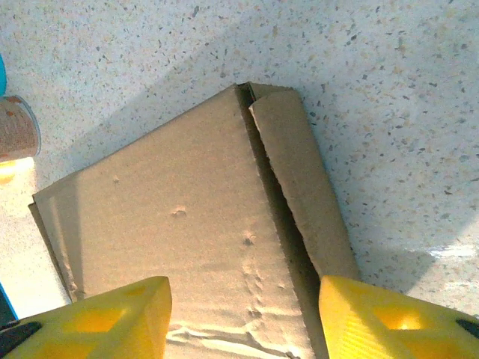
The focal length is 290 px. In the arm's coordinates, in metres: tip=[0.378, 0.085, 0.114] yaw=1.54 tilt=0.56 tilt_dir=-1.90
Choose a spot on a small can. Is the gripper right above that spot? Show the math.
Small can: at (20, 141)
Spot straight below the gripper: (299, 230)
Error right in the picture: about -0.341 m
Error up in the picture: about 0.009 m
Picture right, in the arm's axes = (cos(yaw), sin(yaw)) = (cos(1.54), sin(1.54)) = (0.031, 1.000)
Picture up, in the arm's axes = (-sin(yaw), cos(yaw)) = (-1.000, 0.031)
Move = error right * picture right + error up * picture up = -0.341 * (0.031, 1.000) + 0.009 * (-1.000, 0.031) = (-0.020, -0.341) m
Goal = tip + move = (0.378, 0.085) + (-0.020, -0.341) = (0.358, -0.256) m
Length of the move = sqrt((-0.020)^2 + (-0.341)^2) = 0.342 m
Lined up (within 0.02 m)? 0.342 >= 0.02, so no
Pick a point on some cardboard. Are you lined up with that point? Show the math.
Cardboard: at (188, 206)
Spot straight below the gripper: (299, 230)
Error right in the picture: about -0.063 m
Error up in the picture: about 0.000 m
Picture right, in the arm's axes = (cos(yaw), sin(yaw)) = (cos(1.54), sin(1.54)) = (0.031, 1.000)
Picture up, in the arm's axes = (-sin(yaw), cos(yaw)) = (-1.000, 0.031)
Move = error right * picture right + error up * picture up = -0.063 * (0.031, 1.000) + 0.000 * (-1.000, 0.031) = (-0.002, -0.063) m
Goal = tip + move = (0.378, 0.085) + (-0.002, -0.063) = (0.376, 0.022) m
Length of the move = sqrt((-0.002)^2 + (-0.063)^2) = 0.063 m
Lined up (within 0.02 m)? 0.063 >= 0.02, so no
